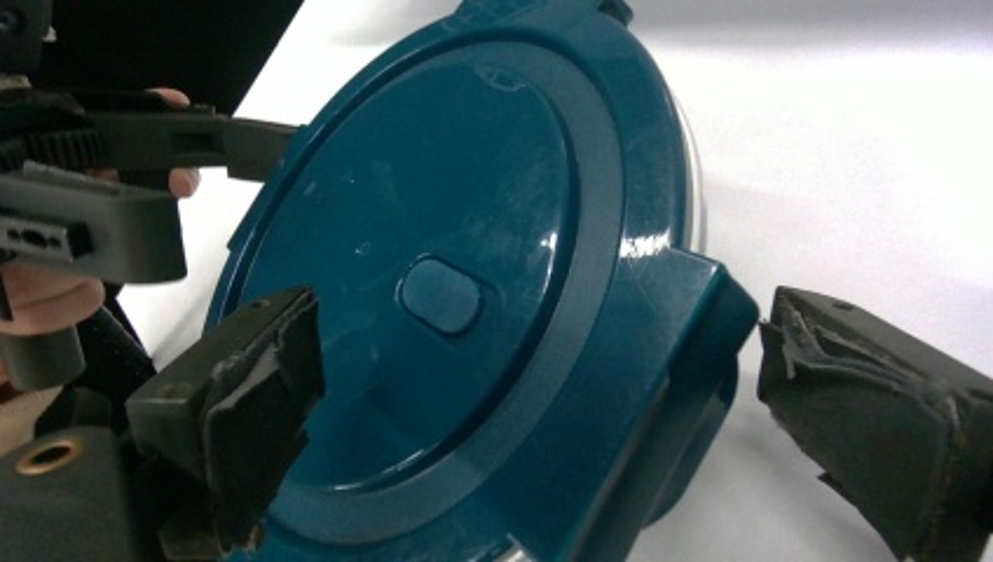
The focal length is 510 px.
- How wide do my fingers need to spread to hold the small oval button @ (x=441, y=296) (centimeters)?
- 1.1 cm
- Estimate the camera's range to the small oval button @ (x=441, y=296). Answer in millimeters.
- 99 mm
